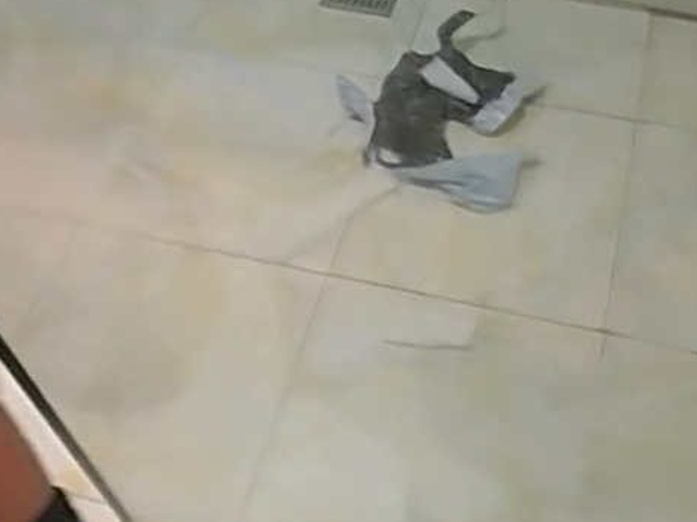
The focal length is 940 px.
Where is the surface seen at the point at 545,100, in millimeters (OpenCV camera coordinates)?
(245, -200, 1148)

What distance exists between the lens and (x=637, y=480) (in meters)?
0.860

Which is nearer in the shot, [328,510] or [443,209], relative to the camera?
[328,510]

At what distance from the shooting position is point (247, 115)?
1.167 m

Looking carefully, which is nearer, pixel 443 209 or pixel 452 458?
pixel 452 458

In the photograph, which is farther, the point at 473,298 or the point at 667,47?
the point at 667,47

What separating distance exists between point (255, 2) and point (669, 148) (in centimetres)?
61.5

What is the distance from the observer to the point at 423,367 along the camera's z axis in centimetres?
95.9

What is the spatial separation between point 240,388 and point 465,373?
0.227 meters

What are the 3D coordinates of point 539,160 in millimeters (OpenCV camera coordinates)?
(221, -116, 1072)

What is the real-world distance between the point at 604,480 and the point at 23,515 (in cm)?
70.2

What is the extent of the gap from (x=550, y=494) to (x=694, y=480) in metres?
0.130

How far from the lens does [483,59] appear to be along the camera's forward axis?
1.203 meters

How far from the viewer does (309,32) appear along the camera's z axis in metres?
1.269

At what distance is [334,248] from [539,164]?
25.3cm

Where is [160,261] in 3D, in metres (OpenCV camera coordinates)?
(-0.209, -0.001, 1.065)

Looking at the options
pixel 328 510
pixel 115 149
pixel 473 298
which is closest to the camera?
pixel 328 510

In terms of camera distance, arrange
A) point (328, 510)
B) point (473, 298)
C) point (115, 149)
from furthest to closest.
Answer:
point (115, 149)
point (473, 298)
point (328, 510)

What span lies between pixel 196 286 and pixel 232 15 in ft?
1.491

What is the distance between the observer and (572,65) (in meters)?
1.196

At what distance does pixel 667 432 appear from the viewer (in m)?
0.883

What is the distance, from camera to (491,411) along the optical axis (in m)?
0.919

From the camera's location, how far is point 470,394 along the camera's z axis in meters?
0.933
